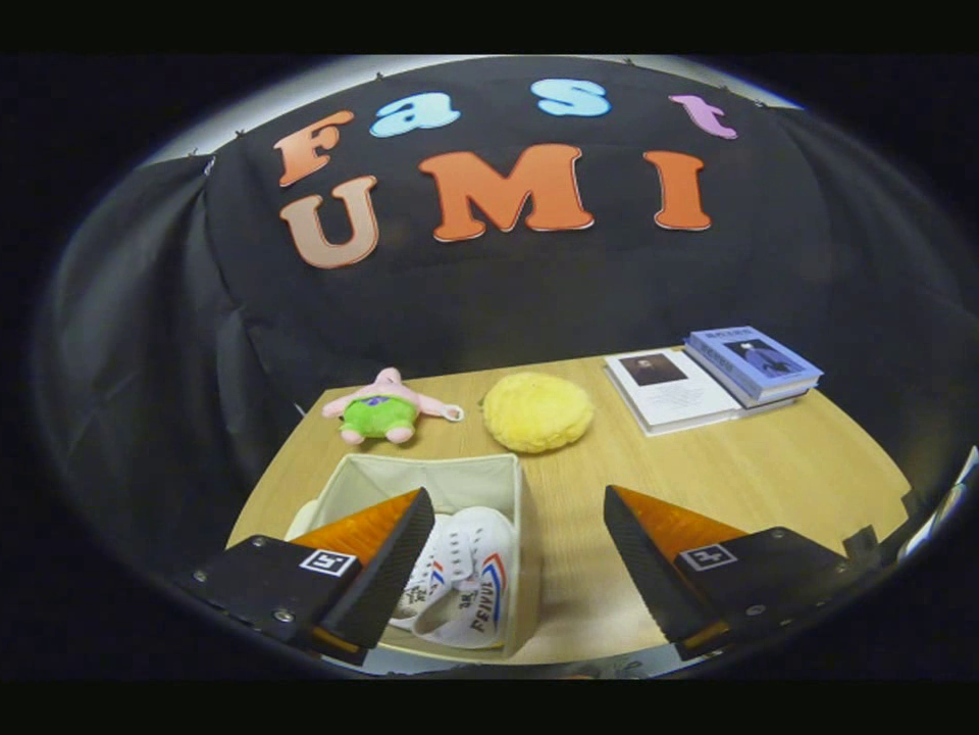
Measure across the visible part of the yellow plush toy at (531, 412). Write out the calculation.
True size ~ 16.2 cm
Edges: (483, 412), (593, 412)
Size in pixels = 593 - 483 = 110 px
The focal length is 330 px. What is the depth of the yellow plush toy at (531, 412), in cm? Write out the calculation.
Depth = focal length * true size / size in pixels = 330 * 16.2 / 110 = 48.6 cm
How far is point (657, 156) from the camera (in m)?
0.565
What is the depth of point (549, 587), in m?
0.300
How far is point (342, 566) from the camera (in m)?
0.073
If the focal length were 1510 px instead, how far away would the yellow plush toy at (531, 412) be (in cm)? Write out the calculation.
Depth = focal length * true size / size in pixels = 1510 * 16.2 / 110 = 222.4 cm
